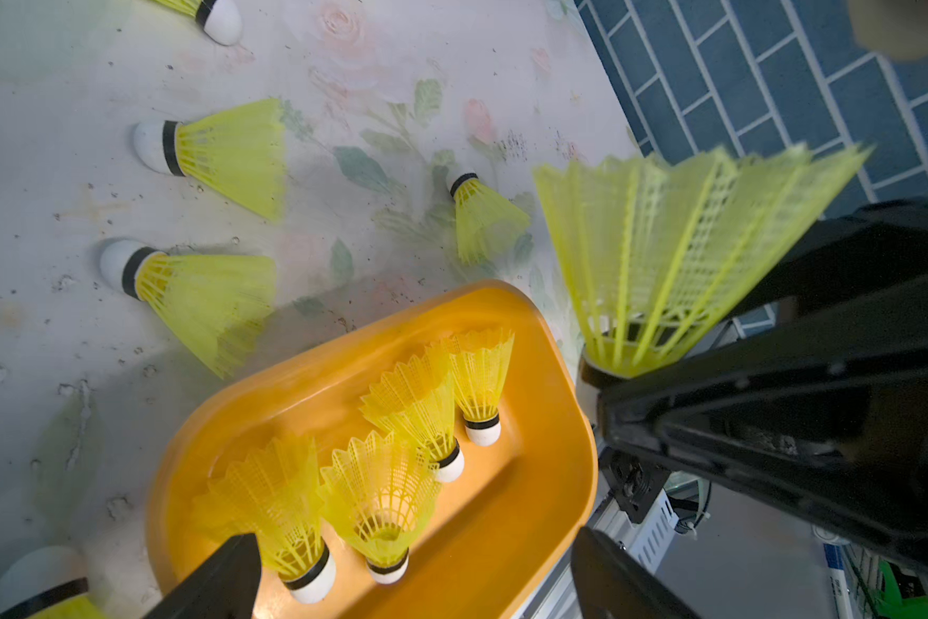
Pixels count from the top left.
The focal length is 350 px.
If this image were spun half a turn, would the gripper appear left of the bracketed shuttlecock at (265, 500)?

yes

For the bracketed shuttlecock at (265, 500) to be deleted by the crop, which half of the frame should be trimmed off, left or right?

left

Rotate the picture 90 degrees clockwise: which edge, bottom or top, is the stray shuttlecock at (227, 150) now closer to?

top

Would the stray shuttlecock at (227, 150) appear on the left or right if this photo were shown mirrored?

right

